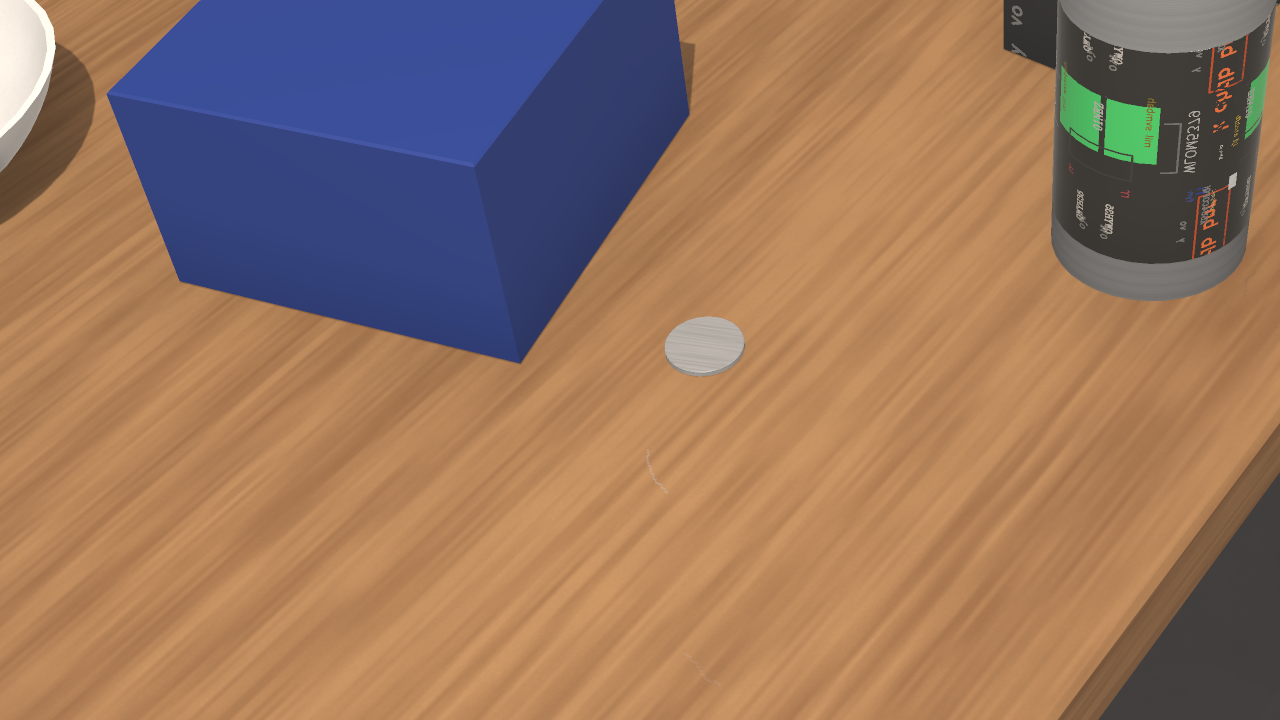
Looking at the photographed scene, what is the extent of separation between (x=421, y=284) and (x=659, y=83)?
115mm

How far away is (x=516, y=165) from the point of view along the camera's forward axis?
0.56m

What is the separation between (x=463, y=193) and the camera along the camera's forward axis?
1.792 feet

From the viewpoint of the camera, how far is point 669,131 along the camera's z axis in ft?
2.15

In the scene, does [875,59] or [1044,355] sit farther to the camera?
[875,59]

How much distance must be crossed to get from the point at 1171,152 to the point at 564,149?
178 mm

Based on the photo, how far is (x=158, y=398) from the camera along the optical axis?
600mm

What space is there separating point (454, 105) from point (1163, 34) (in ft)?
0.65

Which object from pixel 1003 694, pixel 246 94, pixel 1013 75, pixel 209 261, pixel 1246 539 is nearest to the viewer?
pixel 1003 694

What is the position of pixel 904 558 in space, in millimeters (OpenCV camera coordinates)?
(71, 53, 517)

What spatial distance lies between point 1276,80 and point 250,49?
1.104ft

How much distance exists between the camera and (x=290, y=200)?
22.95 inches

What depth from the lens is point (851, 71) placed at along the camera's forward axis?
67.7cm

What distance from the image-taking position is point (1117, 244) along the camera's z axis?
0.56 metres

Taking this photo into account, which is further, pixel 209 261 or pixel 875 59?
pixel 875 59

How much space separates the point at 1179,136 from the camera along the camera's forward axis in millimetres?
532

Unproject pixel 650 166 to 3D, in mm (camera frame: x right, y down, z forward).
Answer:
(4, -65, 648)
